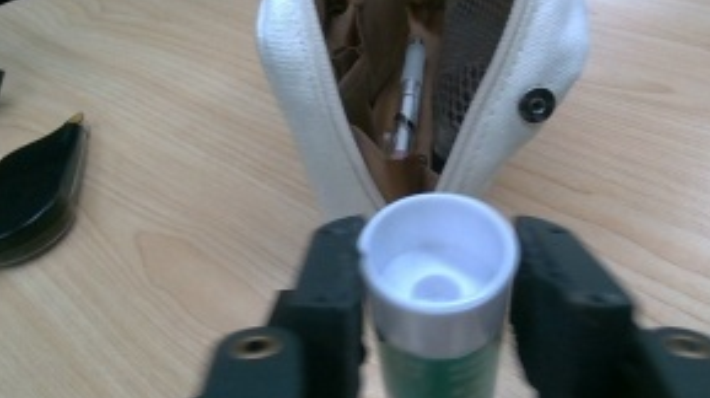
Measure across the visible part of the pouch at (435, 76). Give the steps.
Actual size ≈ 8.4 cm
Opposite edges: (269, 76), (576, 76)
Size in pixels = 576 − 269 = 307 px
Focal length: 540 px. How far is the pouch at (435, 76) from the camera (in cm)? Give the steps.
Depth = focal length × actual size / size in pixels = 540 × 8.4 / 307 = 14.8 cm
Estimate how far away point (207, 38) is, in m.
0.354
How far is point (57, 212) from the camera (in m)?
0.226
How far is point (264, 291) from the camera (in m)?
0.203
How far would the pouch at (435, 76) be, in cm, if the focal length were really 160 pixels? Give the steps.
Depth = focal length × actual size / size in pixels = 160 × 8.4 / 307 = 4.4 cm
